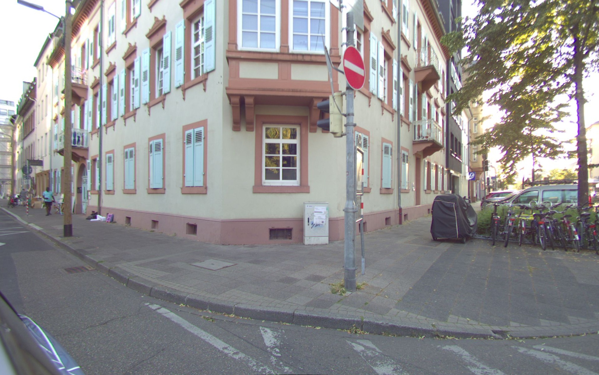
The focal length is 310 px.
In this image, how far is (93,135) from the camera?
16.6m

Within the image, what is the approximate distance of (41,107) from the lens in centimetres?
2948

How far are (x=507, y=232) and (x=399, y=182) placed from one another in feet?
16.0

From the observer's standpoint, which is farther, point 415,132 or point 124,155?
point 415,132

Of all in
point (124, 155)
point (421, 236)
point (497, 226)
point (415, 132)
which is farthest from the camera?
point (415, 132)

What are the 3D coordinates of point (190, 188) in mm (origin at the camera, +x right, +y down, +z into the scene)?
(-3010, 50, 8989)

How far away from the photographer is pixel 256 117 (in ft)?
26.2

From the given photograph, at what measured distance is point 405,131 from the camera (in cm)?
1365

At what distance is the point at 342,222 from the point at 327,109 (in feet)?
13.9

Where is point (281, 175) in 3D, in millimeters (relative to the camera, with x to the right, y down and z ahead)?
(-344, -279, 8223)

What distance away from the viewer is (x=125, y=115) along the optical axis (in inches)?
505

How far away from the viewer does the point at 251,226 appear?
791cm

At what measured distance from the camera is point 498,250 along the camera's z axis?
732cm

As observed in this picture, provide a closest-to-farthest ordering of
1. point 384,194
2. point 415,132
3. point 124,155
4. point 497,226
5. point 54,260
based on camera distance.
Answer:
point 54,260, point 497,226, point 384,194, point 124,155, point 415,132

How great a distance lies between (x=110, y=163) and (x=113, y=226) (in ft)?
10.0

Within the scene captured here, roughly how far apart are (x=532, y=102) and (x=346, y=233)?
8.45m

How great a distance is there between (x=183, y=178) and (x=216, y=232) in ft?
7.95

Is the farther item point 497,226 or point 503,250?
point 497,226

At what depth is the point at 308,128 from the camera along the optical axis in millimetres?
8131

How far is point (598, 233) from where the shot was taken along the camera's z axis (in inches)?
270

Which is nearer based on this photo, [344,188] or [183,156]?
[344,188]

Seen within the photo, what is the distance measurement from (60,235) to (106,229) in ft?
4.95

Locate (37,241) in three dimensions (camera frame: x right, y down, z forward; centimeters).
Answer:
(-804, 166, 973)
